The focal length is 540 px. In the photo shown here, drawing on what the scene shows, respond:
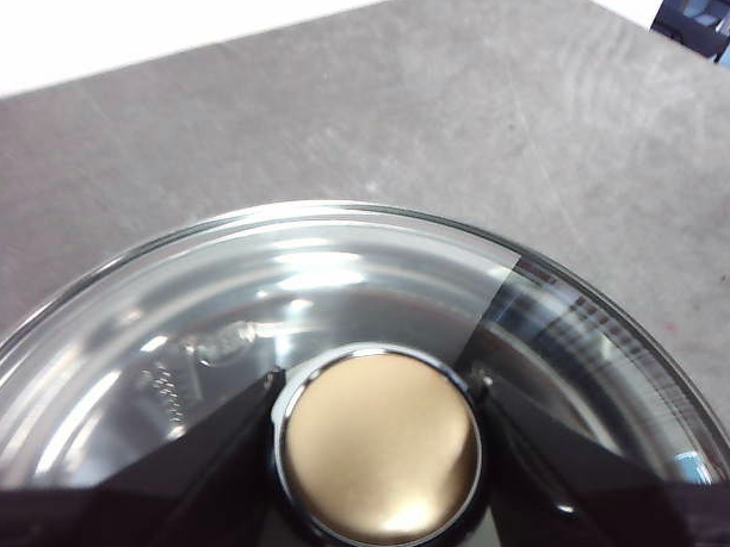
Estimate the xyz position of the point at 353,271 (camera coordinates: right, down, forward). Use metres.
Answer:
(-0.004, -0.001, 0.195)

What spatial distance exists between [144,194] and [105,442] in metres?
0.316

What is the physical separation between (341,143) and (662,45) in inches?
19.95

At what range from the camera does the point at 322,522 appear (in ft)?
0.303

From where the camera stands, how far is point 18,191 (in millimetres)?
429

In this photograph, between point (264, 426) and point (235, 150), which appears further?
point (235, 150)

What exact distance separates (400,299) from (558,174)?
0.383 m

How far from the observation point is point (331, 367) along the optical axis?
0.358 ft

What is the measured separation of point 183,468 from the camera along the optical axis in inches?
3.33

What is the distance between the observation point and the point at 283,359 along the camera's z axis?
0.616ft

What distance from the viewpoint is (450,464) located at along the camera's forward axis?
0.322 ft

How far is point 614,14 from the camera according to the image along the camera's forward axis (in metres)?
0.771

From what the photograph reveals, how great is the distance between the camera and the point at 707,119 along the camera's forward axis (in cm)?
61.2

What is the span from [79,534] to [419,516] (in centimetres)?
5.6

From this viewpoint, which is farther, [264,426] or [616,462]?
[264,426]

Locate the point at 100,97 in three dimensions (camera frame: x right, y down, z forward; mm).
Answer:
(-247, -165, 515)

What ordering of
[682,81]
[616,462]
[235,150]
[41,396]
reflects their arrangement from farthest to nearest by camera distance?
[682,81] → [235,150] → [41,396] → [616,462]

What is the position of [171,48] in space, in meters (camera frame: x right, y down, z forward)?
(-0.205, -0.240, 0.583)

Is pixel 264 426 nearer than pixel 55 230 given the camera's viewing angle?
Yes

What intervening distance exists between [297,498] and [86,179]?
1.391 ft

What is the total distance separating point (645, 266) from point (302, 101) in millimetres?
355

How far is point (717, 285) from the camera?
44.4 cm

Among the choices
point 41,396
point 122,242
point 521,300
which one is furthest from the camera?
point 122,242
